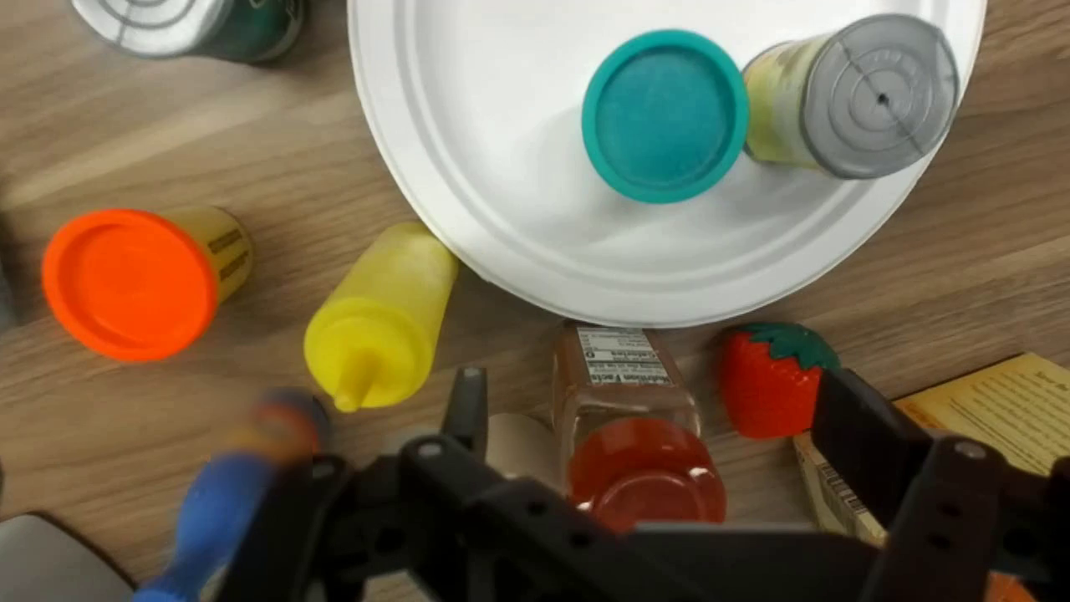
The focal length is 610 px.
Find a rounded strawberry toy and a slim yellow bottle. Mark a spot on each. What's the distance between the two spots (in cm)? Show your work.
Rounded strawberry toy: pixel (778, 356), depth ~ 23.2 cm
Slim yellow bottle: pixel (377, 320), depth ~ 16.2 cm
Difference across the image ~ 13.5 cm
Depth difference = 23.2 - 16.2 = 7.0 cm
Distance = sqrt(difference across the image**2 + depth difference**2) = sqrt(13.5**2 + 7.0**2) = 15.2 cm
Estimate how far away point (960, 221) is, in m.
0.254
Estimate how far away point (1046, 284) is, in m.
0.264
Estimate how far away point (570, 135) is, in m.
0.235
